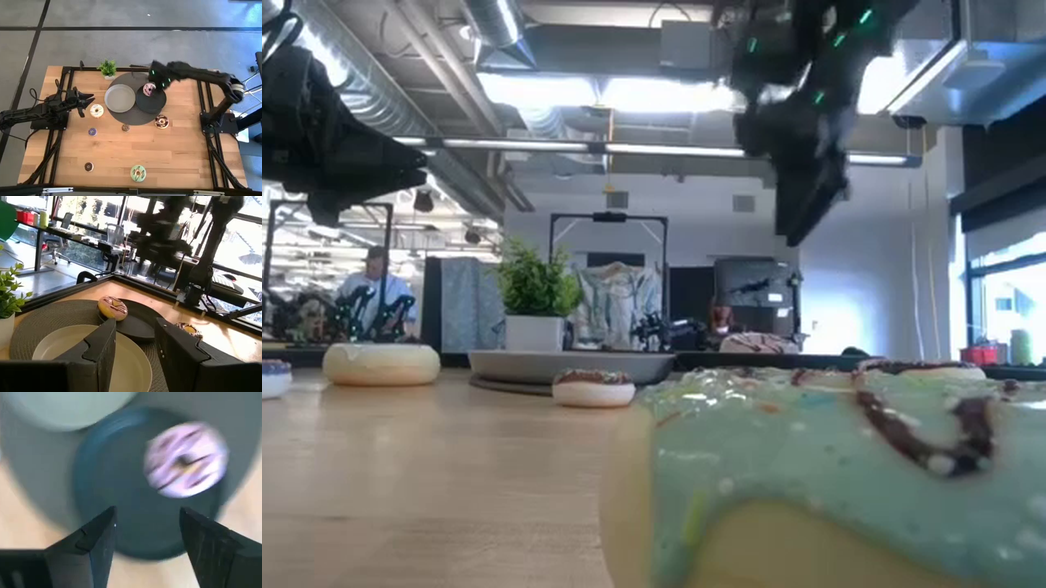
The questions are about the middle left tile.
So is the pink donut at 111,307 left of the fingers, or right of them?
left

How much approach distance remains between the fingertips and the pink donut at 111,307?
31.5 cm

